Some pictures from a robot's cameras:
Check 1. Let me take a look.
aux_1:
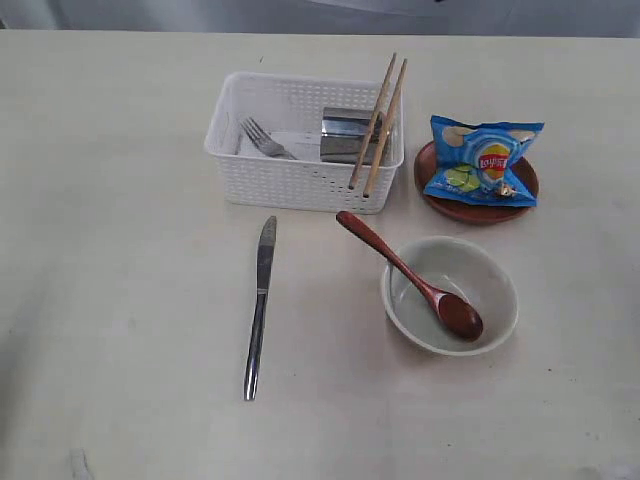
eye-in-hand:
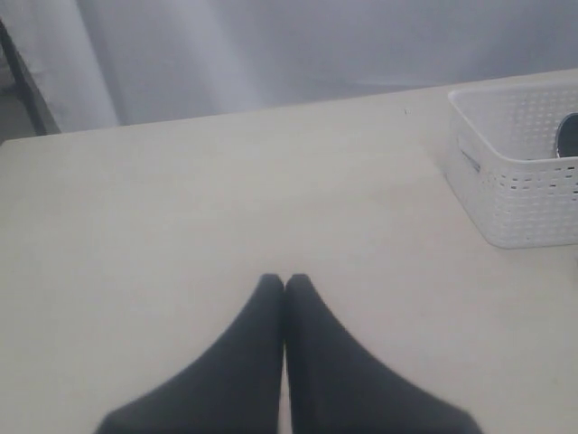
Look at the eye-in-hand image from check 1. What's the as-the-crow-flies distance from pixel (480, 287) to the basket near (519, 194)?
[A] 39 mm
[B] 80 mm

B

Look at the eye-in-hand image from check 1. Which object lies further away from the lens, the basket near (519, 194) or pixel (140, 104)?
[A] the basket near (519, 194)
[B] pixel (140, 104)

B

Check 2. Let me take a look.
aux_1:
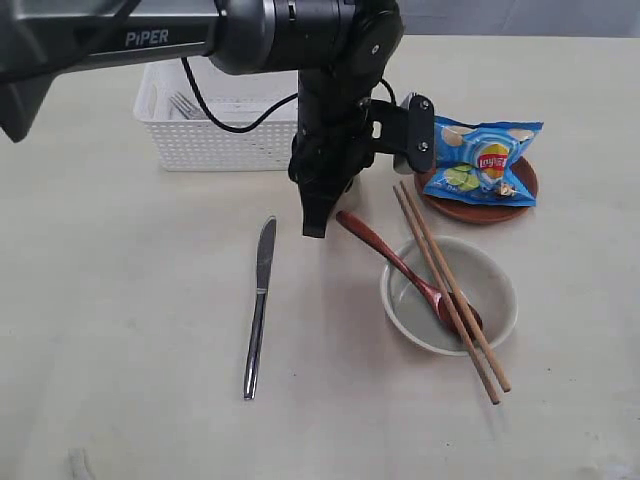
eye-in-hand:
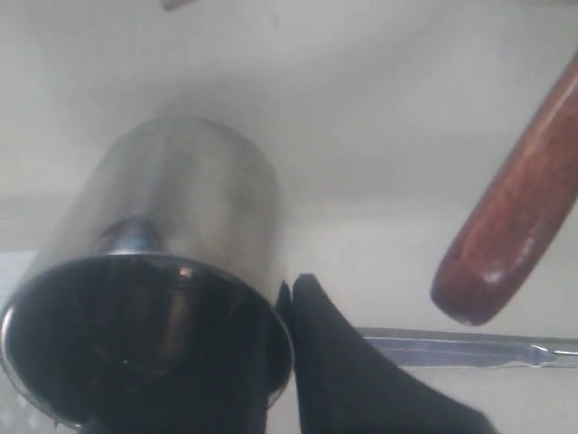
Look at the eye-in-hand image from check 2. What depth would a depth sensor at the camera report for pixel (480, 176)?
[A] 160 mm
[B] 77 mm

A

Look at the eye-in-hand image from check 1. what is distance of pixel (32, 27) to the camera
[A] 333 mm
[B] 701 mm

B

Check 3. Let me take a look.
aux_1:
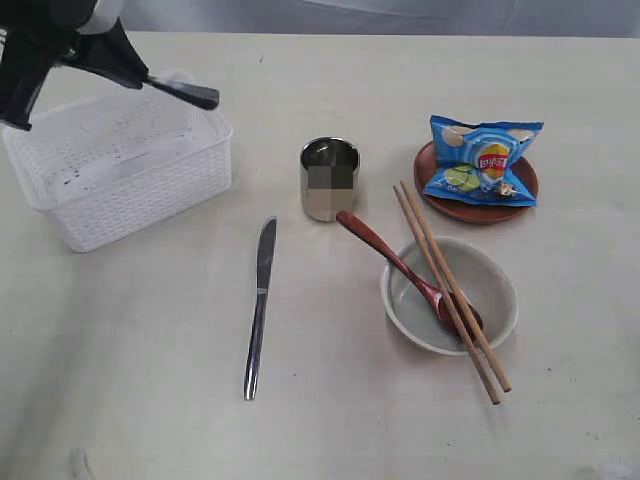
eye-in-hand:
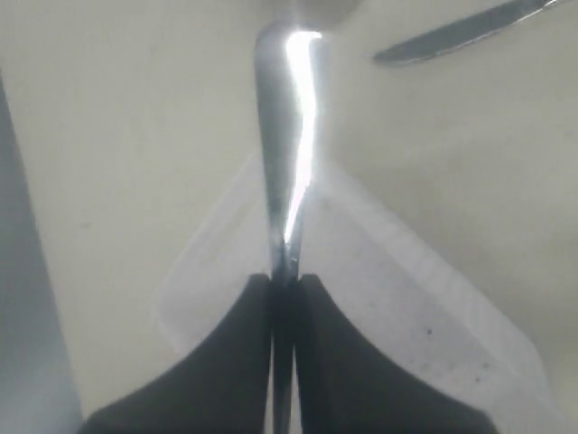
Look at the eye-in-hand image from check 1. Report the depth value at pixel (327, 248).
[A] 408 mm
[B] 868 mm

A

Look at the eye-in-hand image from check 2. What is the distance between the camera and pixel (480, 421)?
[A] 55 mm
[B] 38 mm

A

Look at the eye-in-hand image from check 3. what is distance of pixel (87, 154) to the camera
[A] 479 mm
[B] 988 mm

A

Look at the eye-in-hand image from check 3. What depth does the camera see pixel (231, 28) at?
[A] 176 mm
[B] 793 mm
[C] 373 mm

C

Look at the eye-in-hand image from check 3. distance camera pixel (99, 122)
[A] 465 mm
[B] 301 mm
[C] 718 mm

A

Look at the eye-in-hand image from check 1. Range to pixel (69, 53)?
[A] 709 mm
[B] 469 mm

A

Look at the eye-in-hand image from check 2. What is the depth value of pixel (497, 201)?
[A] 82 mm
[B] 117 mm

A

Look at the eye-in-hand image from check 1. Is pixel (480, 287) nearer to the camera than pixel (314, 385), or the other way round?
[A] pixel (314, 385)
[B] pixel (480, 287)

A

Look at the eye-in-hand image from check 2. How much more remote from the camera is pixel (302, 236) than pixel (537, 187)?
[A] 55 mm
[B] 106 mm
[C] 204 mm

B

